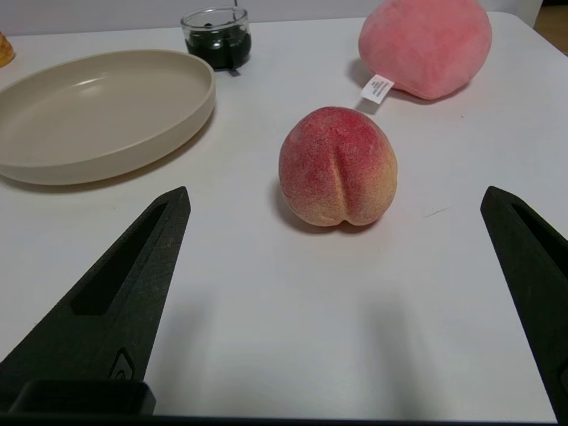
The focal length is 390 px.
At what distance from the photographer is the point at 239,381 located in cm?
18.5

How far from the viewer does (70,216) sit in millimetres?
287

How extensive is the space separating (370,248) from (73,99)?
0.358 meters

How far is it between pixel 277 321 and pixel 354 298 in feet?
0.147

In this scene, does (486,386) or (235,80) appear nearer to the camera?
(486,386)

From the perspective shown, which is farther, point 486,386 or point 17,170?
point 17,170

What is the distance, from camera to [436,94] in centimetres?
36.8

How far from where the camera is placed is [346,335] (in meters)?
0.197

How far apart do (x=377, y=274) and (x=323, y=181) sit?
0.208 feet

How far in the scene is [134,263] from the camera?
0.315 ft

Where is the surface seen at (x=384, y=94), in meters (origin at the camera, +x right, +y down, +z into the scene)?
(0.105, -0.122, 0.396)

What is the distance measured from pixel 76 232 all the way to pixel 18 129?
0.167 m

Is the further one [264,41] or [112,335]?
[264,41]

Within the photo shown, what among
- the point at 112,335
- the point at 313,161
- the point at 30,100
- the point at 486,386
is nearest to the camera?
the point at 112,335

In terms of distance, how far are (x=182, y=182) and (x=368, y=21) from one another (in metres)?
0.246

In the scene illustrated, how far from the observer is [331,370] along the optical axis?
0.184 meters

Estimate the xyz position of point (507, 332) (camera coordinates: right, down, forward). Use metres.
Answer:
(0.114, 0.061, 0.189)

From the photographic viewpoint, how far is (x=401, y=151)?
12.51 inches

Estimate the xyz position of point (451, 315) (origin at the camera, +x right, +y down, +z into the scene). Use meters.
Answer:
(0.089, 0.055, 0.200)

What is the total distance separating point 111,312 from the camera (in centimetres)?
8.1

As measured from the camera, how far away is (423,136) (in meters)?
0.333

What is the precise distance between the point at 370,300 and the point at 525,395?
3.25 inches

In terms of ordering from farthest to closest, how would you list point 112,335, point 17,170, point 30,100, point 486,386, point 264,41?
1. point 264,41
2. point 30,100
3. point 17,170
4. point 486,386
5. point 112,335
